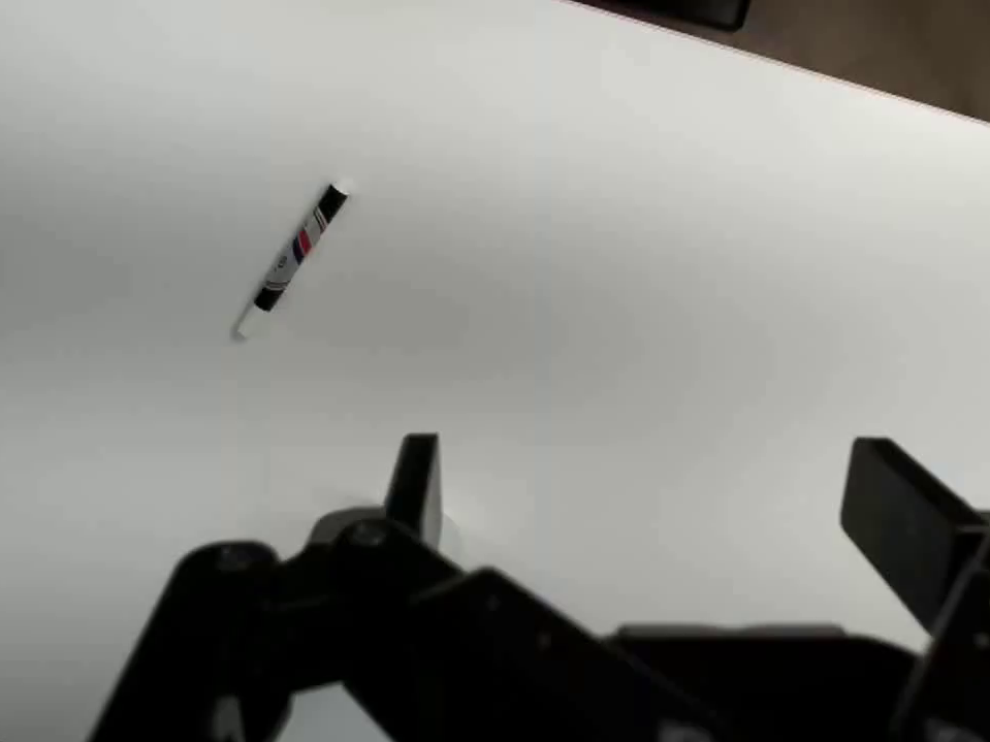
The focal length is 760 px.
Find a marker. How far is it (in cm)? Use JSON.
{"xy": [307, 238], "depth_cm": 58.6}
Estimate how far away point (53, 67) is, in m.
0.57
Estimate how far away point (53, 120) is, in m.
0.59
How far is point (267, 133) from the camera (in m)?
0.57
